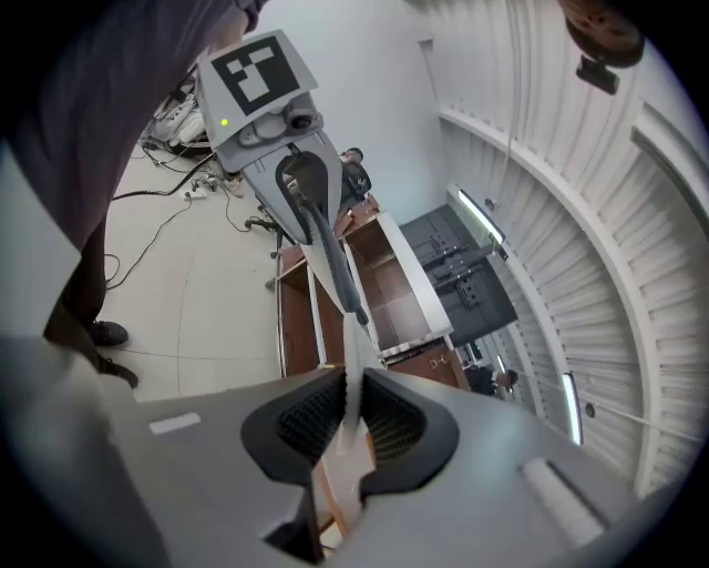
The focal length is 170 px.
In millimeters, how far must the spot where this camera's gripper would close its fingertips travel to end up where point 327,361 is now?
793

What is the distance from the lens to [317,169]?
0.161 m

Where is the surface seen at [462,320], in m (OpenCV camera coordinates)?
(0.819, 0.270, 1.144)

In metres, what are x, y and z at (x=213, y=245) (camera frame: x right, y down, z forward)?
(-1.005, -0.276, 0.961)

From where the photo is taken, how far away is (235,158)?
0.108 metres

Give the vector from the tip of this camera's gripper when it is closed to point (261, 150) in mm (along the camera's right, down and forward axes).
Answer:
(-77, -175, 9)

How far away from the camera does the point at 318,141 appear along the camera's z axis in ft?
0.449

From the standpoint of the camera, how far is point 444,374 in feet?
1.729

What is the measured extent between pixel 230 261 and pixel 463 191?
328.2 centimetres

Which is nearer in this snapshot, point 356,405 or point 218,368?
point 356,405

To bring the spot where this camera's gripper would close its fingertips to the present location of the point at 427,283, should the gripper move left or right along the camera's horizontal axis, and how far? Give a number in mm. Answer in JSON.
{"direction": "right", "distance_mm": 302}

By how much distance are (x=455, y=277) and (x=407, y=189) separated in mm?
2735

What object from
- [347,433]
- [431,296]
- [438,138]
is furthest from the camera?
[438,138]

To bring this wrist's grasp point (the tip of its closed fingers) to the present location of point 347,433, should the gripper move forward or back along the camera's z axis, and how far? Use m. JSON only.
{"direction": "back", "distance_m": 0.019}

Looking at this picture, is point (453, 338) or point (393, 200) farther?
point (393, 200)

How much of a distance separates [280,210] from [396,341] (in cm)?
105.2

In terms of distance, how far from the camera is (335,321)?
3.448ft

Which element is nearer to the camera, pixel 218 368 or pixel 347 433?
pixel 347 433

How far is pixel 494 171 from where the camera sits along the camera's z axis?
5.765 ft

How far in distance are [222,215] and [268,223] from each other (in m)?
0.470

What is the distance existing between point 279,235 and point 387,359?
1484 mm

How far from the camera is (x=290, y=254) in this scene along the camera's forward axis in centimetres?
125.5

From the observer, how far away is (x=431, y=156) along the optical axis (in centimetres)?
257.4

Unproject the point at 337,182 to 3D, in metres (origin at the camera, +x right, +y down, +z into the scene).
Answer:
(-0.020, -0.113, 0.168)

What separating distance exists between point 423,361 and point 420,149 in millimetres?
3418

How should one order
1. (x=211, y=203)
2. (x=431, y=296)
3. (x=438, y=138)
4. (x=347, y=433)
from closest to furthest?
(x=347, y=433)
(x=431, y=296)
(x=211, y=203)
(x=438, y=138)

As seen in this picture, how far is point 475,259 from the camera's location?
1.106 meters
